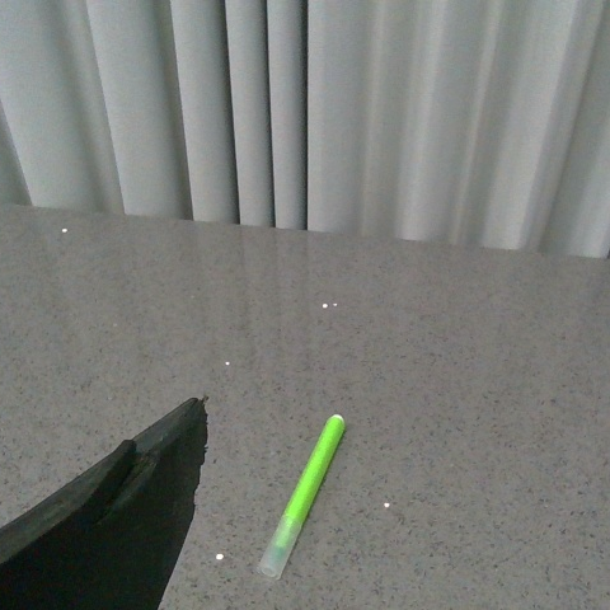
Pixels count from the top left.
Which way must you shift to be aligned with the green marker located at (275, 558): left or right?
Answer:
left
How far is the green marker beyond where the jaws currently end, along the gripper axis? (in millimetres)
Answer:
119
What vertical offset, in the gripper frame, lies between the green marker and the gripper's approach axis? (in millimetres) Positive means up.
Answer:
-221
